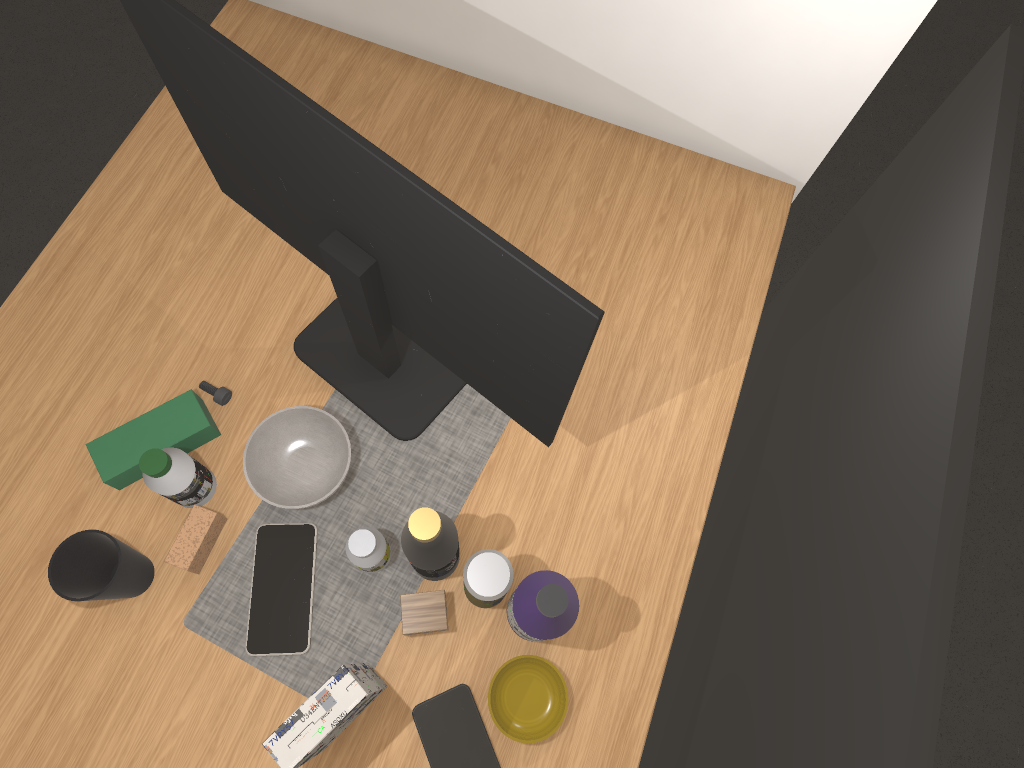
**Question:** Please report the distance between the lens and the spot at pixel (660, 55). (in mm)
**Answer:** 978 millimeters

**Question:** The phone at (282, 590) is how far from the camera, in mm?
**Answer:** 830 millimeters

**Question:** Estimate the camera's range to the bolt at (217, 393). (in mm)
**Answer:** 899 millimeters

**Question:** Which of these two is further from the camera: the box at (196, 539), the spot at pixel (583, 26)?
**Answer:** The spot at pixel (583, 26)

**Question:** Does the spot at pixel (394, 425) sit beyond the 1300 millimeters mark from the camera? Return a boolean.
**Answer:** False

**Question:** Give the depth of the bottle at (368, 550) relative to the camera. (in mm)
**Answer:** 768 millimeters

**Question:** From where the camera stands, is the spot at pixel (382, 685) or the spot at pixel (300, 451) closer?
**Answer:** The spot at pixel (382, 685)

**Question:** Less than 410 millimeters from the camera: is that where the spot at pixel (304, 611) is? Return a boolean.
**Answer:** False

